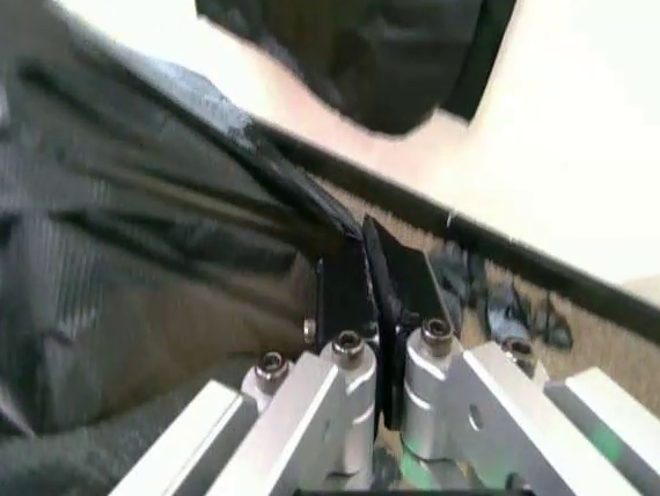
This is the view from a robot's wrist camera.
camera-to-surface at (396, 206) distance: 0.548 m.
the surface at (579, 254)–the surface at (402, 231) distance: 0.221 m.
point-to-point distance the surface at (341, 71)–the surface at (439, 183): 0.200 m.
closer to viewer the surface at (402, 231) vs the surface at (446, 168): The surface at (446, 168).
